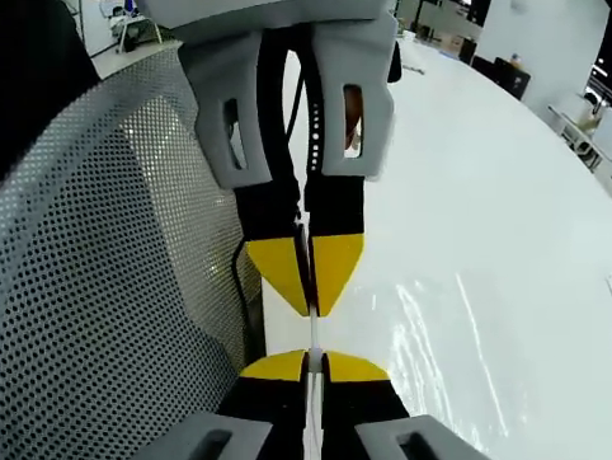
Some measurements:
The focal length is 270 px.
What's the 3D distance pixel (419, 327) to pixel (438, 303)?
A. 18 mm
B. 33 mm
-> B.
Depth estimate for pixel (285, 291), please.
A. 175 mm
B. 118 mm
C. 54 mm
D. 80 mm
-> B.
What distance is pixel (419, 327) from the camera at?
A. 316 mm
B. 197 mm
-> B.
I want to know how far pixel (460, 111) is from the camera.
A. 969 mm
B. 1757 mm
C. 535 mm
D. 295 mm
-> C.
